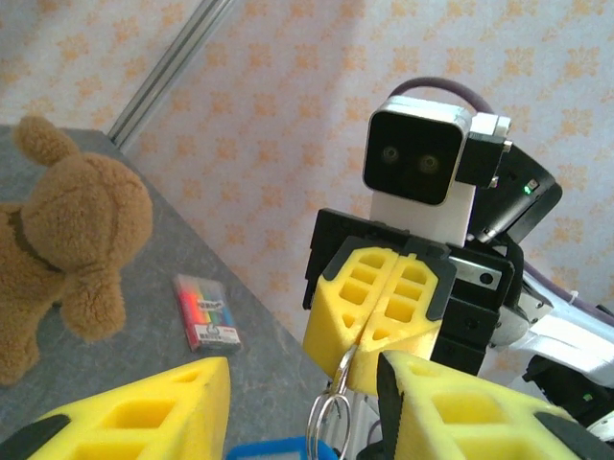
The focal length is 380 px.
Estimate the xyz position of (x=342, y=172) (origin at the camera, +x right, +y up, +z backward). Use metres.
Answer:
(0.079, 0.116, -0.756)

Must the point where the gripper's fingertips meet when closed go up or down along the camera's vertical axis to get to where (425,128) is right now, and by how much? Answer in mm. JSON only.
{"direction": "up", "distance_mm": 79}

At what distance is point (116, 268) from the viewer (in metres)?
0.352

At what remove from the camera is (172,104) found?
2.659 feet

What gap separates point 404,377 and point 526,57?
748 mm

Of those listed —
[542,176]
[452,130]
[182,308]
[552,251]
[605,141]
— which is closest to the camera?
[452,130]

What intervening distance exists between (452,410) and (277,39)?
0.778 meters

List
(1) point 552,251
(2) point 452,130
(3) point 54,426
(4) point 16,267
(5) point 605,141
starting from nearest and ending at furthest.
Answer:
1. (3) point 54,426
2. (2) point 452,130
3. (4) point 16,267
4. (5) point 605,141
5. (1) point 552,251

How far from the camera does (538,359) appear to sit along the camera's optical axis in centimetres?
44.2

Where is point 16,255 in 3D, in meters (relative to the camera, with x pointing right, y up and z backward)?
(-0.255, -0.022, -0.334)

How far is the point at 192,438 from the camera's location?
6.3cm

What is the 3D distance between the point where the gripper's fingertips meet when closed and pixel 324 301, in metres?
0.053

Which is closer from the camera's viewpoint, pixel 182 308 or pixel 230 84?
pixel 182 308

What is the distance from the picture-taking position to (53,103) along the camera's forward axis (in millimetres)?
649

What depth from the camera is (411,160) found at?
174 millimetres

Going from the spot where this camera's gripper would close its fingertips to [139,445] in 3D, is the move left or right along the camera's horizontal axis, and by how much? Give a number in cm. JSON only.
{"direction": "left", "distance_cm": 2.7}

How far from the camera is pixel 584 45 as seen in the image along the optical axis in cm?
61.6

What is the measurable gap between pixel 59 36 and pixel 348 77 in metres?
0.478

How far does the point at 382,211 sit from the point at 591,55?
2.160 ft

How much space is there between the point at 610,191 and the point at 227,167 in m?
0.718

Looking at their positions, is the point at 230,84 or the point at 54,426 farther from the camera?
the point at 230,84

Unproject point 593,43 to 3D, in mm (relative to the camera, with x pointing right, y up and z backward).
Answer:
(475, 306, -612)

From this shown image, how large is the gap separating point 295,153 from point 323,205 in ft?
0.393

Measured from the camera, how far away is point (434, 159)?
0.169 m

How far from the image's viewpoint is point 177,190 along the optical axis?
85.2cm

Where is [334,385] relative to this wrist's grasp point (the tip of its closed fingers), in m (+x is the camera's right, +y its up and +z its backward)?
(0.009, -0.015, -0.028)

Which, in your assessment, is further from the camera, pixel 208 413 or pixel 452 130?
pixel 452 130
